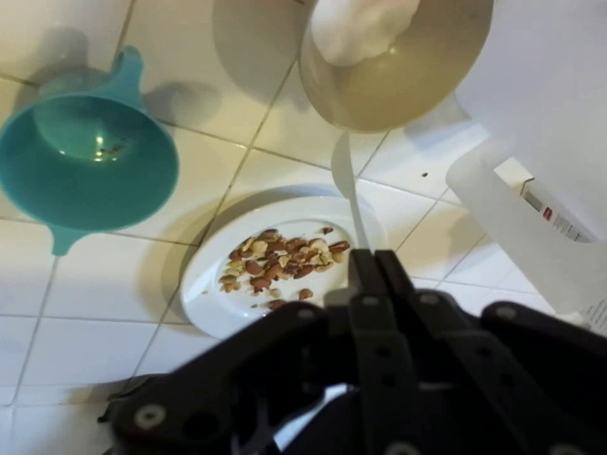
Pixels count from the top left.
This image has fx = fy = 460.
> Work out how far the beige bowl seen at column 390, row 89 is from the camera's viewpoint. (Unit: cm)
approximately 33.0 centimetres
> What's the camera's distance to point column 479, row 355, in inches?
approximately 3.8 inches
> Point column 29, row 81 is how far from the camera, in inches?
approximately 11.0 inches
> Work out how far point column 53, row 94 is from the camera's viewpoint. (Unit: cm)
approximately 23.1 centimetres
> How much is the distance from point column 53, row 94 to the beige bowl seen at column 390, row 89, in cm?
approximately 21.4 centimetres
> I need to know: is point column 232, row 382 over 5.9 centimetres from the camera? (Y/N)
Y
